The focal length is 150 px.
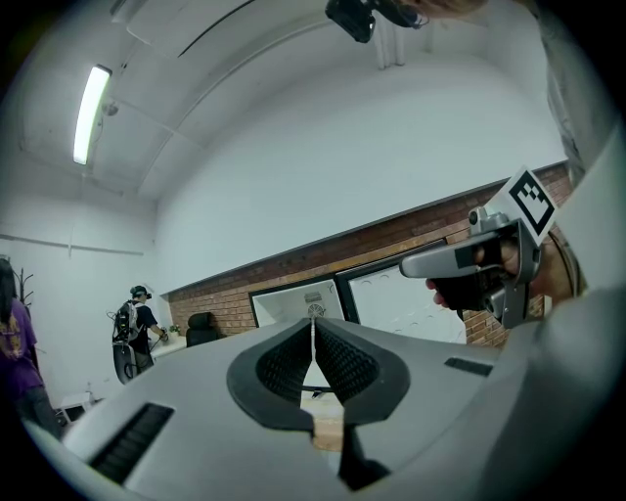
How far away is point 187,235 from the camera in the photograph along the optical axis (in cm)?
130.2

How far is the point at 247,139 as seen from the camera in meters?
1.116

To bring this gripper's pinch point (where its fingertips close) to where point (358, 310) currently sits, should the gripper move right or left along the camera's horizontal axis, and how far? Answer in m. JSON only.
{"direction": "right", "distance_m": 0.121}

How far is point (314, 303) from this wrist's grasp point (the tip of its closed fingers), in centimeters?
63.0

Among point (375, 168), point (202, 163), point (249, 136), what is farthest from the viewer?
point (202, 163)

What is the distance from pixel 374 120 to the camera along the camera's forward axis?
75.8 cm

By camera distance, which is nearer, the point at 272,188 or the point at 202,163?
the point at 272,188

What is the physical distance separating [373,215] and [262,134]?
45.54 inches

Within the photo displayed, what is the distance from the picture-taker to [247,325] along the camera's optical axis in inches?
42.94

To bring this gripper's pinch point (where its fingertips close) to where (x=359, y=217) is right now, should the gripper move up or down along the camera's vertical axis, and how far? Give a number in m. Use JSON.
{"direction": "up", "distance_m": 0.215}

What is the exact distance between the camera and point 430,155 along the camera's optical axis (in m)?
0.638

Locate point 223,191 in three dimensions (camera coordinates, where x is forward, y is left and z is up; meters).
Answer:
(1.139, 0.793, 0.504)

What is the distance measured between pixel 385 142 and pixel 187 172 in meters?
2.277

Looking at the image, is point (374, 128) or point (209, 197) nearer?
point (374, 128)

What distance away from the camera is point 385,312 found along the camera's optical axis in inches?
15.42

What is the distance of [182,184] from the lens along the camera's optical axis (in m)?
1.491

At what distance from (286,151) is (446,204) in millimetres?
1120

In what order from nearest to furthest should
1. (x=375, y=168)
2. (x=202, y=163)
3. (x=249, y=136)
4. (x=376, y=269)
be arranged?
1. (x=376, y=269)
2. (x=375, y=168)
3. (x=249, y=136)
4. (x=202, y=163)

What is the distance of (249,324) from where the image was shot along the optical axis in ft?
3.557

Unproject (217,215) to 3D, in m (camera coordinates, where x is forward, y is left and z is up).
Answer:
(1.132, 0.828, 0.282)

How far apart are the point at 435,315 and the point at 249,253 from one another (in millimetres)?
1033

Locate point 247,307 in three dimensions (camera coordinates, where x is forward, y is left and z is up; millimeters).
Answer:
(1102, 535, -486)

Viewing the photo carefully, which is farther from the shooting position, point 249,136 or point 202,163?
point 202,163

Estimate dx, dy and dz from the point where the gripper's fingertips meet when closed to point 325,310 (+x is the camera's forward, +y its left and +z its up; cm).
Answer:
(56.7, -4.8, -24.7)

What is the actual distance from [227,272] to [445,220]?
1570mm

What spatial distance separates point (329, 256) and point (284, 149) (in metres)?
0.845

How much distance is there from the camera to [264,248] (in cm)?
93.2
